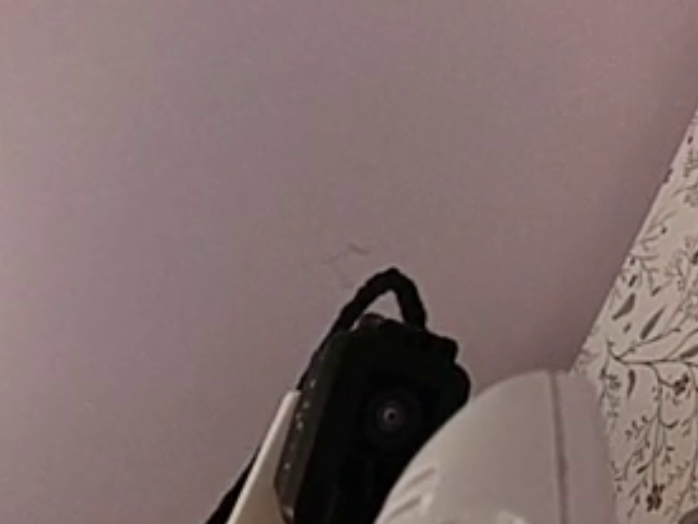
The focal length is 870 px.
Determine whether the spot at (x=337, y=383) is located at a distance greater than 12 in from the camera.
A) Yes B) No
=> B
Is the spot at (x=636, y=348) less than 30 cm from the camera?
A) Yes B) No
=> B
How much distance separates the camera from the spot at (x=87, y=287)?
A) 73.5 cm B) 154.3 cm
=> A
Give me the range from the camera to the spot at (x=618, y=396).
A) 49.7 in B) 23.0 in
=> B
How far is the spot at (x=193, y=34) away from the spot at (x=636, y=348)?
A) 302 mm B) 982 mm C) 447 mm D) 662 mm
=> C
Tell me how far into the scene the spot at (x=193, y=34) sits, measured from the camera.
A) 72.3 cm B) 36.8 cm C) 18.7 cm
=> A
